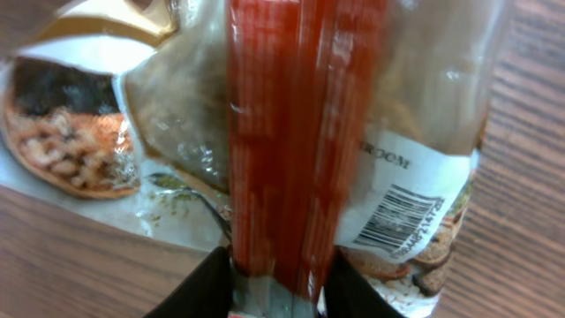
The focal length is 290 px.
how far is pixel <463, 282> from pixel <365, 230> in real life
Around 0.053m, point to point.
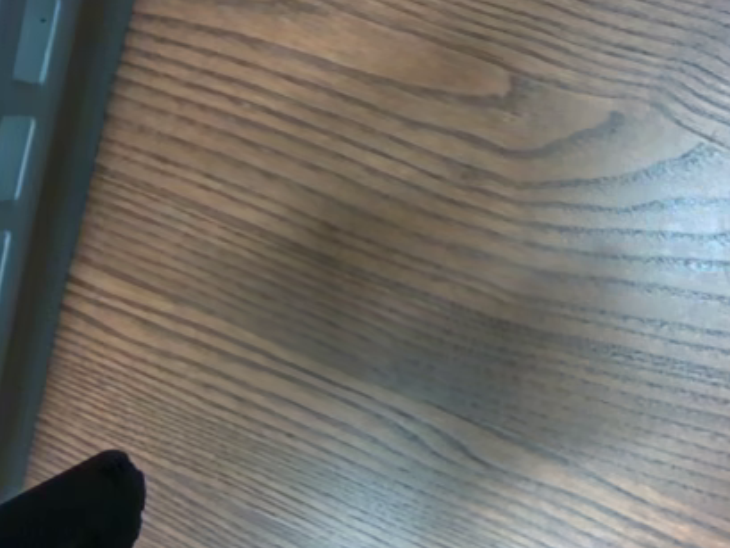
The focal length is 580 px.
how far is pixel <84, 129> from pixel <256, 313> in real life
Around 0.091m, point to point.
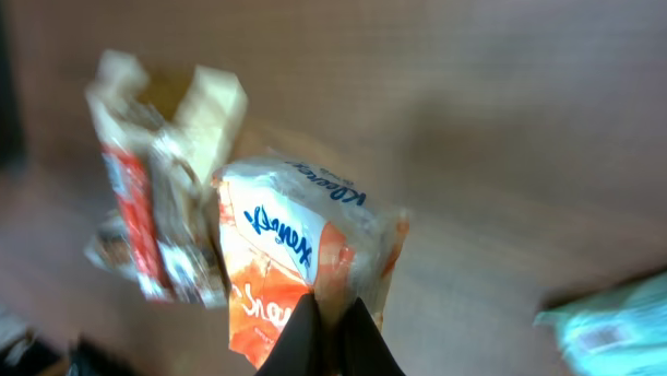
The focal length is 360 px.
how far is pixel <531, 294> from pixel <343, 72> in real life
Around 0.190m, point to point.
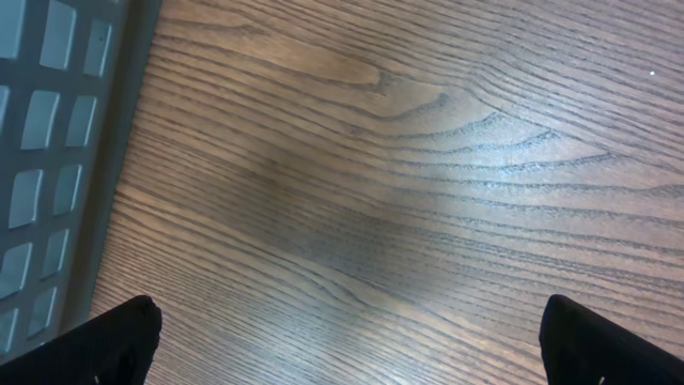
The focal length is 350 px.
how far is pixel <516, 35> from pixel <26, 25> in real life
Around 0.222m, point to point.
